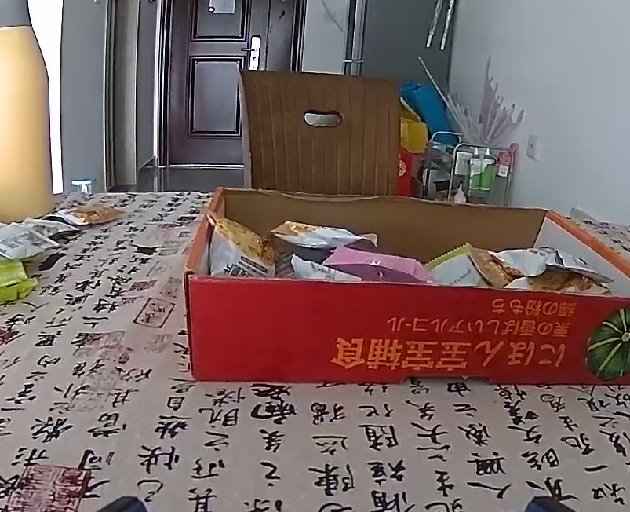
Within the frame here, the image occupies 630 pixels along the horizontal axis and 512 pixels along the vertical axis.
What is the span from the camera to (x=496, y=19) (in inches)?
97.18

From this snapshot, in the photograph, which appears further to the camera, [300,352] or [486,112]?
[486,112]

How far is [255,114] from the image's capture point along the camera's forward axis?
4.253 feet

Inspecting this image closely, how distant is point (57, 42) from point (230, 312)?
2717mm

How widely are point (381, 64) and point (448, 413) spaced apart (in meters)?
3.072

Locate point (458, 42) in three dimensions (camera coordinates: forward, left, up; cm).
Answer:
(300.9, -76.2, 119.0)

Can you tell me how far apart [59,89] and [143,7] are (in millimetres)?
1773

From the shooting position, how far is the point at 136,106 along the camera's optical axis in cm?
406.4

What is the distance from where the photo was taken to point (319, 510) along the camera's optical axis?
0.251 meters

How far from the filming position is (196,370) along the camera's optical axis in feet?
1.144

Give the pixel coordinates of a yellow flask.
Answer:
[0, 101]

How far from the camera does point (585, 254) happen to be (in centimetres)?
48.3

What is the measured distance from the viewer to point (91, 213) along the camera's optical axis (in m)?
0.670

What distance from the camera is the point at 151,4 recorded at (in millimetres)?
4223

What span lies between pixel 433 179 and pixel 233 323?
7.494 feet

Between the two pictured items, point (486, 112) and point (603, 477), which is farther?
point (486, 112)

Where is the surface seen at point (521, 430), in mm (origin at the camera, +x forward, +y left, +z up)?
(319, -122, -100)

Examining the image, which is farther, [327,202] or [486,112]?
[486,112]
